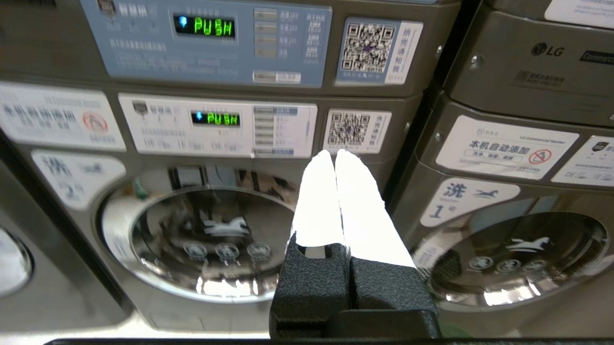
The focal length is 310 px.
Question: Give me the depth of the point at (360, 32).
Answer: 396 millimeters

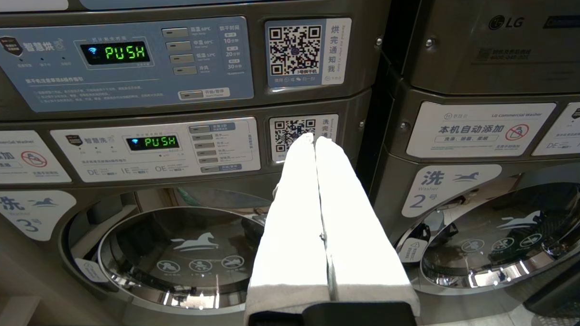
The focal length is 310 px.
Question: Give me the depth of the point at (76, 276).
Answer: 745 millimeters

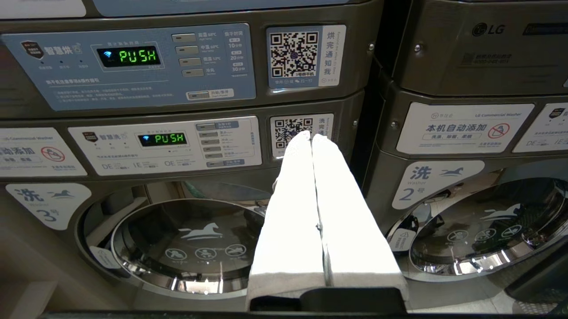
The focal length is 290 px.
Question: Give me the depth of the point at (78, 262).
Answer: 793 millimeters

